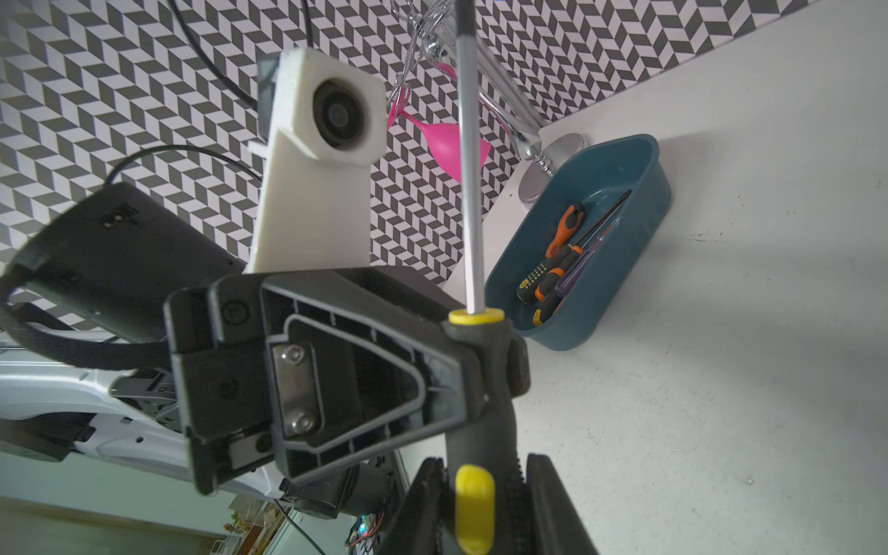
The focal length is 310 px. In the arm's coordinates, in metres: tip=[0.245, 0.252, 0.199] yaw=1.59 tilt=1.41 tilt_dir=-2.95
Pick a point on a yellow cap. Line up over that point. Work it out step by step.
Yellow cap: at (476, 490)
Spot straight below the gripper: (480, 468)
Error right in the image ≈ 0.015 m
Error up in the image ≈ -0.013 m
Image right, in the arm's axes = (cos(yaw), sin(yaw)) = (cos(1.59), sin(1.59)) = (-0.019, 1.000)
Image up, in the arm's axes = (-sin(yaw), cos(yaw)) = (-1.000, -0.019)
Move = error right * image right + error up * image up = 0.015 * (-0.019, 1.000) + (-0.013) * (-1.000, -0.019) = (0.013, 0.015) m
New position = tip + move = (0.245, 0.252) + (0.013, 0.015) = (0.258, 0.267) m
Distance to move = sqrt(0.013^2 + 0.015^2) = 0.01985 m
Already lined up (within 0.02 m)? 0.01985 < 0.02, so yes
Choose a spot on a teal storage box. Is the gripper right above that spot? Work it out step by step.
Teal storage box: at (615, 166)
Spot straight below the gripper: (480, 468)
Error right in the image ≈ 0.095 m
Error up in the image ≈ 0.350 m
Image right, in the arm's axes = (cos(yaw), sin(yaw)) = (cos(1.59), sin(1.59)) = (-0.019, 1.000)
Image up, in the arm's axes = (-sin(yaw), cos(yaw)) = (-1.000, -0.019)
Move = error right * image right + error up * image up = 0.095 * (-0.019, 1.000) + 0.350 * (-1.000, -0.019) = (-0.352, 0.088) m
New position = tip + move = (0.245, 0.252) + (-0.352, 0.088) = (-0.107, 0.340) m
Distance to move = sqrt((-0.352)^2 + 0.088^2) = 0.363 m
Lined up (within 0.02 m)? 0.363 >= 0.02, so no
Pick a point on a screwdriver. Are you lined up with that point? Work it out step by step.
Screwdriver: at (571, 218)
Spot straight below the gripper: (480, 468)
Error right in the image ≈ 0.022 m
Error up in the image ≈ 0.327 m
Image right, in the arm's axes = (cos(yaw), sin(yaw)) = (cos(1.59), sin(1.59)) = (-0.019, 1.000)
Image up, in the arm's axes = (-sin(yaw), cos(yaw)) = (-1.000, -0.019)
Move = error right * image right + error up * image up = 0.022 * (-0.019, 1.000) + 0.327 * (-1.000, -0.019) = (-0.327, 0.016) m
New position = tip + move = (0.245, 0.252) + (-0.327, 0.016) = (-0.082, 0.268) m
Distance to move = sqrt((-0.327)^2 + 0.016^2) = 0.327 m
Lined up (within 0.02 m)? 0.327 >= 0.02, so no
